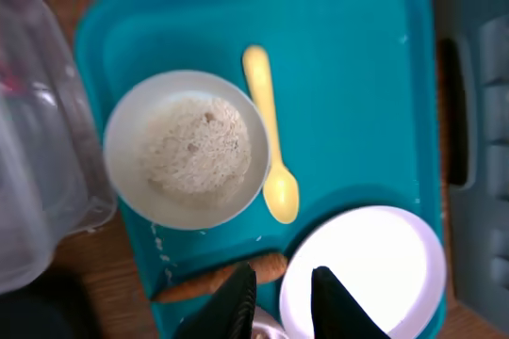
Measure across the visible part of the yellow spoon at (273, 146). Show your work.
Actual size ≈ 16.2 cm
Opposite edges: (257, 46), (286, 223)
Size in the image = sqrt((286 - 257)^2 + (223 - 46)^2) = 179 px
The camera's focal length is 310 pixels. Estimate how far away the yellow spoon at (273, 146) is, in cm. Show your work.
Distance from the camera = focal length * actual size / size in the image = 310 * 16.2 / 179 = 28.1 cm
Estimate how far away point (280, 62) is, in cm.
27.5
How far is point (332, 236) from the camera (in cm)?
31.2
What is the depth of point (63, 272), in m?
0.274
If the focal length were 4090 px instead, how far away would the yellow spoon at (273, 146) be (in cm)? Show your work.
Distance from the camera = focal length * actual size / size in the image = 4090 * 16.2 / 179 = 370.2 cm
